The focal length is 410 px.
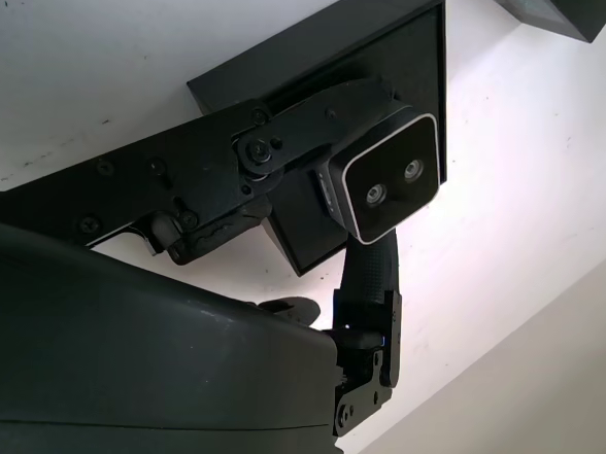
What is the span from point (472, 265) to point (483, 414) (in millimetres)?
330

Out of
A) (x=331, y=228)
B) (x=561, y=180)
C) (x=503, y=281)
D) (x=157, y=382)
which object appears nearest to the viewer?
(x=157, y=382)

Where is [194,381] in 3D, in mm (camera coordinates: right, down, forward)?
(-17, 24, 63)

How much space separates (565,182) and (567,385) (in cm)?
35.8

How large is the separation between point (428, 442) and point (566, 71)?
0.498 m

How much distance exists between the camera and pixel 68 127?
131mm

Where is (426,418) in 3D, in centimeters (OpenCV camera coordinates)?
(17.4, 27.1, 56.3)

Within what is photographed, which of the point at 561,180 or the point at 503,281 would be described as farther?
the point at 503,281

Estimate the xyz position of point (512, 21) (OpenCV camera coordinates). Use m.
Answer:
(0.107, -0.105, 0.205)

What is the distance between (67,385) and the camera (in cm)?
5.0

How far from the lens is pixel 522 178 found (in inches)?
12.21

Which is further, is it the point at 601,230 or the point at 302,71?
the point at 601,230

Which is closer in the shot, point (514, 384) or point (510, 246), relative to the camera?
point (510, 246)

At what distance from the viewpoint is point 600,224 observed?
0.483m

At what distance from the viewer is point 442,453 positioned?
0.546 m

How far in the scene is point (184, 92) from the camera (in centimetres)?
14.4

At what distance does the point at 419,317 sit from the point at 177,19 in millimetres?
318

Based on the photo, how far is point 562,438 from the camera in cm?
54.5

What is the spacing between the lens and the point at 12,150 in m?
0.127

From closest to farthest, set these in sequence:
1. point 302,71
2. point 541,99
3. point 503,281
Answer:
point 302,71
point 541,99
point 503,281

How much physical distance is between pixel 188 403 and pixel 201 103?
0.100m

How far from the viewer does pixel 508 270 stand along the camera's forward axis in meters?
0.416

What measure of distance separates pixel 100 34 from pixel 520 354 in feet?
2.121
